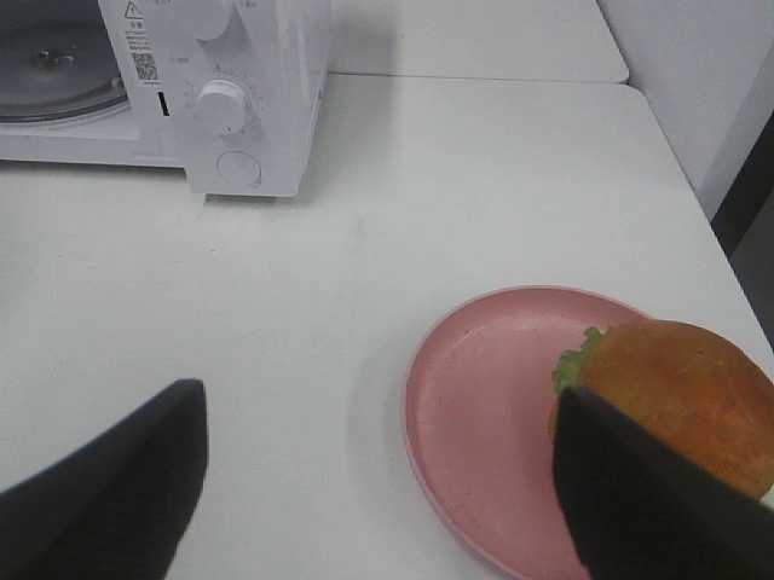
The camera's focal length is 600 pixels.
**The burger located at (671, 400), left or right of the fingertips, and how much? (Unit: cm)**
12.5 cm right.

**Compute the depth of the pink plate located at (484, 412) in camera coordinates. (Unit: cm)**
Approximately 38.0 cm.

**How far apart sideways are the gripper tips and the pink plate located at (484, 412), and in what direction? (Unit: cm)**
6.5 cm right.

**In the direction the gripper is pointing, how far off is the burger located at (671, 400)? (Unit: cm)**
Approximately 12.1 cm.

